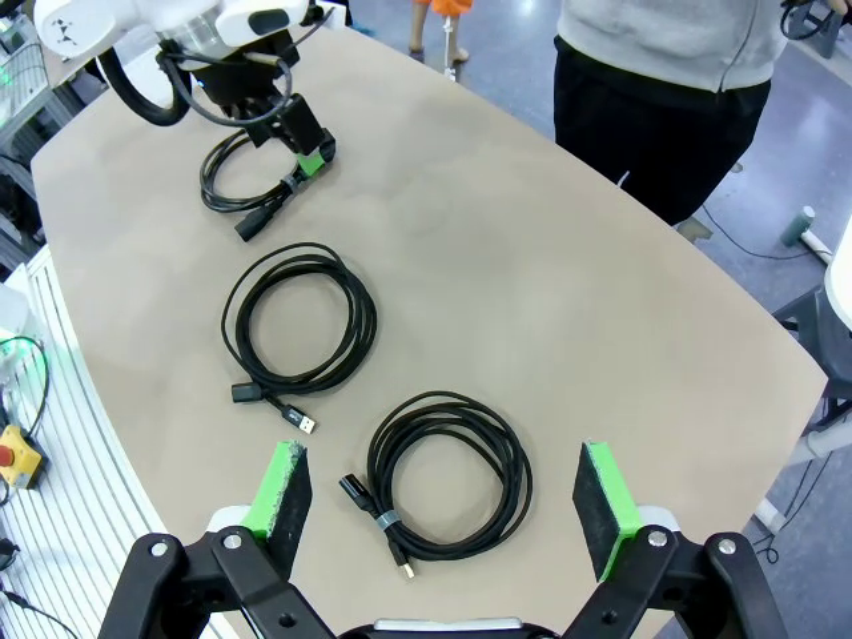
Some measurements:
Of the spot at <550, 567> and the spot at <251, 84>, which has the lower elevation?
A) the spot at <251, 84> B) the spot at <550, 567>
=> B)
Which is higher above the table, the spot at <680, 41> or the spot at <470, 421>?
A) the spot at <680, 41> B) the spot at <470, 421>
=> A)
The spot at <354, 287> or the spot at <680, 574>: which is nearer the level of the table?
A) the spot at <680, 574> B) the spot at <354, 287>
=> B)
